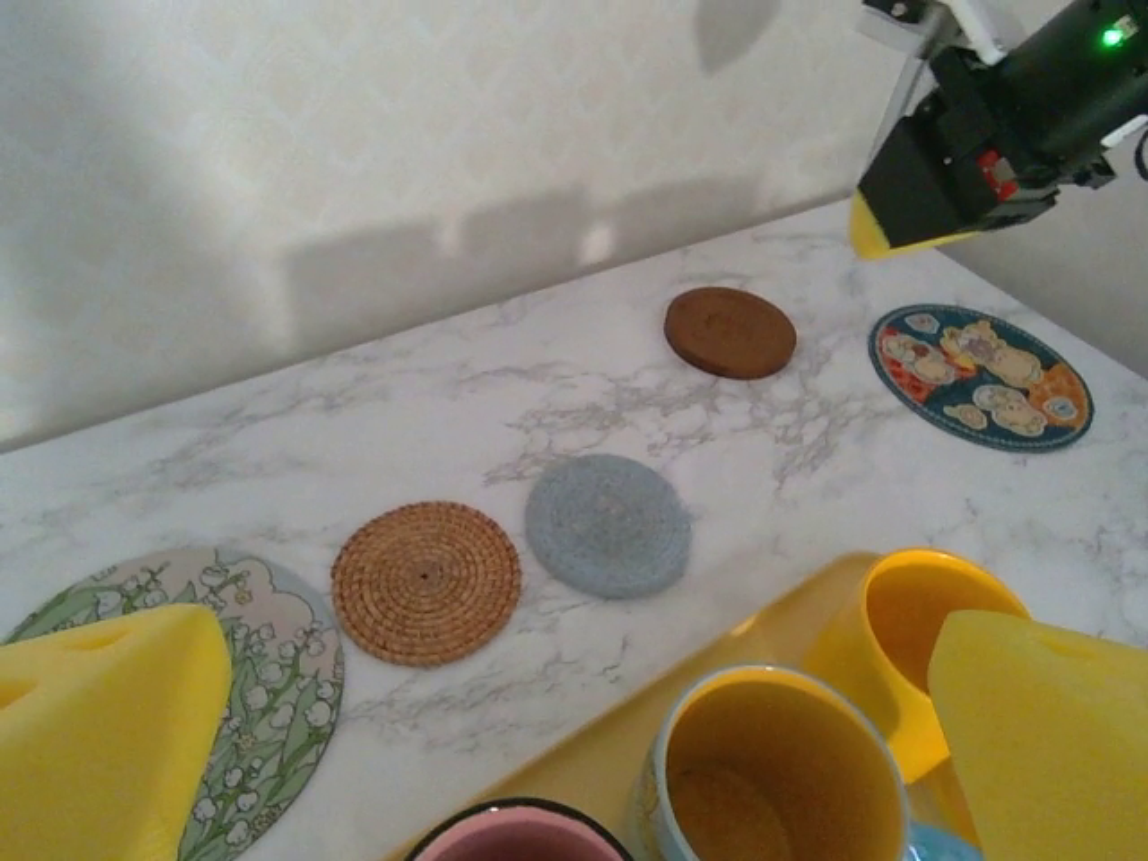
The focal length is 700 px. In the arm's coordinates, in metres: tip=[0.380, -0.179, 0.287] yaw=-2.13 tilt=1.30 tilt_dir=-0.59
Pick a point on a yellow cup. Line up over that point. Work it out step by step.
Yellow cup: at (763, 766)
Where the gripper would land: below the picture
Offset right in the picture ≈ 0.106 m
Offset up in the picture ≈ 0.070 m
Picture right, in the arm's axes = (cos(yaw), sin(yaw)) = (cos(-2.13), sin(-2.13)) = (-0.531, -0.848)
Picture up, in the arm's axes = (-sin(yaw), cos(yaw)) = (0.848, -0.531)
Move = offset right × picture right + offset up × picture up = 0.106 × (-0.531, -0.848) + 0.070 × (0.848, -0.531) = (0.003, -0.127) m
Target = tip + move = (0.380, -0.179) + (0.003, -0.127) = (0.383, -0.306) m
Length of the move = √(0.003² + (-0.127)²) = 0.127 m
Lined up to begin with (within 0.02 m)? 0.127 ≥ 0.02, so no
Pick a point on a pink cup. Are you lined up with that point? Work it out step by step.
Pink cup: at (508, 829)
Where the gripper would land: below the picture
Offset right in the picture ≈ -0.007 m
Offset up in the picture ≈ 0.021 m
Picture right, in the arm's axes = (cos(yaw), sin(yaw)) = (cos(-2.13), sin(-2.13)) = (-0.531, -0.848)
Picture up, in the arm's axes = (-sin(yaw), cos(yaw)) = (0.848, -0.531)
Move = offset right × picture right + offset up × picture up = -0.007 × (-0.531, -0.848) + 0.021 × (0.848, -0.531) = (0.022, -0.005) m
Target = tip + move = (0.380, -0.179) + (0.022, -0.005) = (0.402, -0.184) m
Length of the move = √(0.022² + (-0.005)²) = 0.023 m
Lined up (within 0.02 m)? 0.023 ≥ 0.02, so no
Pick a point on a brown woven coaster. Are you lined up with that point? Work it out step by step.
Brown woven coaster: at (427, 578)
Where the gripper would land: below the picture
Offset right in the picture ≈ -0.064 m
Offset up in the picture ≈ 0.177 m
Picture right, in the arm's axes = (cos(yaw), sin(yaw)) = (cos(-2.13), sin(-2.13)) = (-0.531, -0.848)
Picture up, in the arm's axes = (-sin(yaw), cos(yaw)) = (0.848, -0.531)
Move = offset right × picture right + offset up × picture up = -0.064 × (-0.531, -0.848) + 0.177 × (0.848, -0.531) = (0.184, -0.040) m
Target = tip + move = (0.380, -0.179) + (0.184, -0.040) = (0.564, -0.219) m
Length of the move = √(0.184² + (-0.040)²) = 0.188 m
Lined up (within 0.02 m)? 0.188 ≥ 0.02, so no
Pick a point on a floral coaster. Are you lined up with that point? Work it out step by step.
Floral coaster: at (277, 727)
Where the gripper would land: below the picture
Offset right in the picture ≈ -0.124 m
Offset up in the picture ≈ 0.090 m
Picture right, in the arm's axes = (cos(yaw), sin(yaw)) = (cos(-2.13), sin(-2.13)) = (-0.531, -0.848)
Picture up, in the arm's axes = (-sin(yaw), cos(yaw)) = (0.848, -0.531)
Move = offset right × picture right + offset up × picture up = -0.124 × (-0.531, -0.848) + 0.090 × (0.848, -0.531) = (0.142, 0.057) m
Target = tip + move = (0.380, -0.179) + (0.142, 0.057) = (0.522, -0.122) m
Length of the move = √(0.142² + 0.057²) = 0.153 m
Lined up (within 0.02 m)? 0.153 ≥ 0.02, so no
